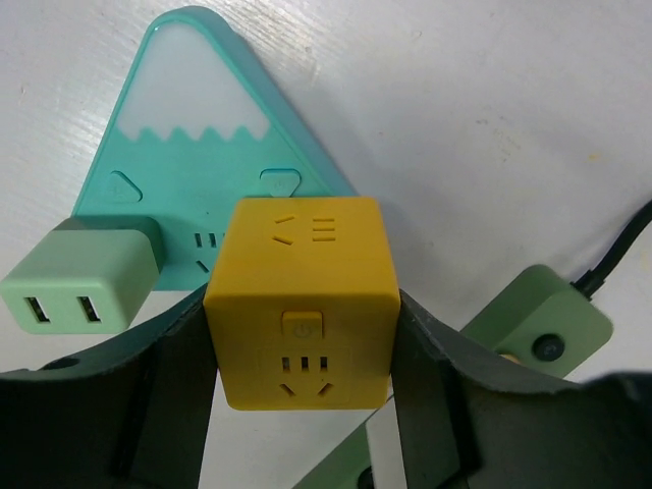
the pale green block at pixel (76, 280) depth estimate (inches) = 5.4
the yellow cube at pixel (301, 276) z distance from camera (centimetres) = 12.6
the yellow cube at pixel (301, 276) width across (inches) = 2.3
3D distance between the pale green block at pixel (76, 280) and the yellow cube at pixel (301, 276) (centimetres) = 7.9
